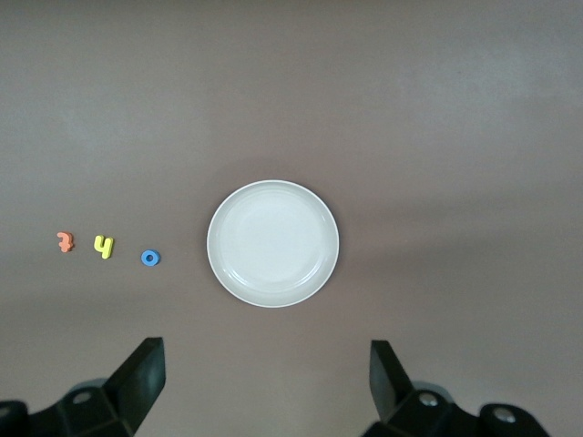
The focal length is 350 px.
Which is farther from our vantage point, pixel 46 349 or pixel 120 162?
pixel 46 349

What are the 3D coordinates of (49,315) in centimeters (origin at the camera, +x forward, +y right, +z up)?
(55.7, -39.0, -15.3)

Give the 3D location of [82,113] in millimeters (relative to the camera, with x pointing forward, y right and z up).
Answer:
(506, -306, 155)

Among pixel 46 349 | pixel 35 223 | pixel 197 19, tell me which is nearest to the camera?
pixel 197 19

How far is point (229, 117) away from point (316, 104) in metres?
0.13

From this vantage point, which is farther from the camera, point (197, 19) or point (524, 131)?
point (524, 131)

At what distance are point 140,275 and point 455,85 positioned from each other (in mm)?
564

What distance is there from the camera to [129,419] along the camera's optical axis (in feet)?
0.39

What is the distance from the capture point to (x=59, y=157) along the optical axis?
51.5cm

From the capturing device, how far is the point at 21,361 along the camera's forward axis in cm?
56.8

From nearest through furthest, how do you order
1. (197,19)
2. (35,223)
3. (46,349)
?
1. (197,19)
2. (35,223)
3. (46,349)

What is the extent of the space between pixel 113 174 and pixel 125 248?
0.379ft

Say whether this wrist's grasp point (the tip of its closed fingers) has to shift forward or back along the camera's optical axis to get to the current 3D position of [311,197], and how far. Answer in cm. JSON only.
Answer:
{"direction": "forward", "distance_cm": 36.3}

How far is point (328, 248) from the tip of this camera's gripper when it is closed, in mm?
389

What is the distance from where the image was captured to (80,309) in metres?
0.56

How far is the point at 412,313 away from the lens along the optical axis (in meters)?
0.59

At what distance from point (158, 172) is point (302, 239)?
241 mm

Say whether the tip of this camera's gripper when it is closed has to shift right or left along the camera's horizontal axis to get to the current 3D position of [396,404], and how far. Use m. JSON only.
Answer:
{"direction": "right", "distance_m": 0.044}

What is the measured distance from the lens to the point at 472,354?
0.60m

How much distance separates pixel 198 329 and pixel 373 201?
0.35 metres

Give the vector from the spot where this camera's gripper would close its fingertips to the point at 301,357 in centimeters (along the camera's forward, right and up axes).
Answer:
(42.8, 2.5, -17.2)

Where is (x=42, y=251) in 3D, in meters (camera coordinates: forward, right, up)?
(0.539, -0.388, -0.049)

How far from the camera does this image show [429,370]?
0.61 metres

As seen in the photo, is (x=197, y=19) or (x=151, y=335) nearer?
(x=197, y=19)

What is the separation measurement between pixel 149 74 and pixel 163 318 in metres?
0.37

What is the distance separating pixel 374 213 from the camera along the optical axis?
1.817 feet

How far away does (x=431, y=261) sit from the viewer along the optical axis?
0.57m
